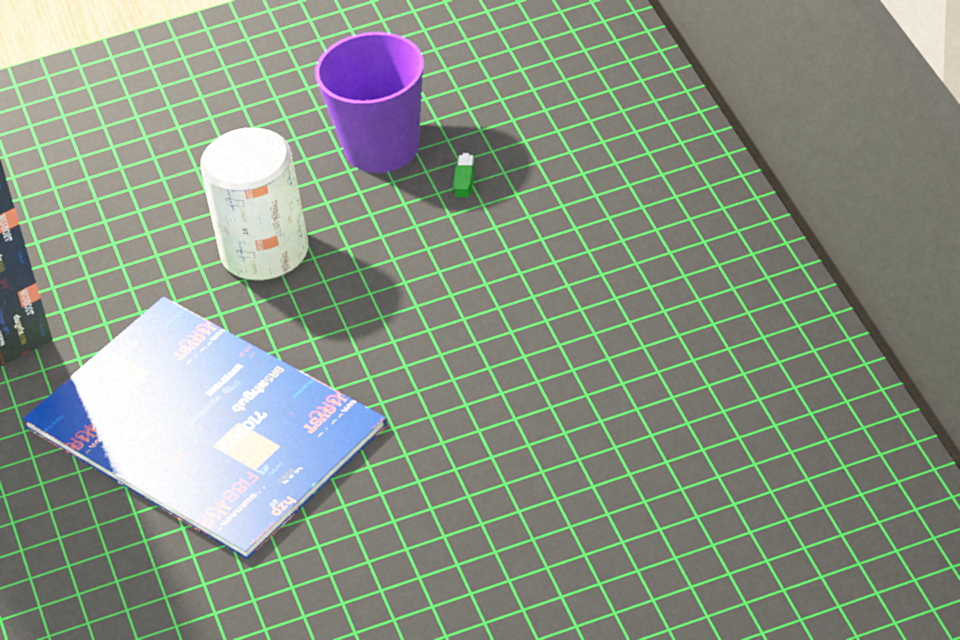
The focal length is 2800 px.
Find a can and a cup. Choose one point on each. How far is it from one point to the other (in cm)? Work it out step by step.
Can: at (255, 203), depth ≈ 225.6 cm
Cup: at (374, 98), depth ≈ 242.8 cm
Offset across the image ≈ 13.3 cm
Depth offset = 242.8 - 225.6 = 17.2 cm
Straight-line distance = sqrt(offset across the image^2 + depth offset^2) = sqrt(13.3^2 + 17.2^2) = 21.7 cm
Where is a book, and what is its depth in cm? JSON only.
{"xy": [205, 426], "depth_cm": 219.8}
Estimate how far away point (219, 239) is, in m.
2.31
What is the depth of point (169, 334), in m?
2.27
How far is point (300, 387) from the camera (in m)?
2.22
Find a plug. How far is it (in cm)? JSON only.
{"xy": [464, 176], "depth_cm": 237.1}
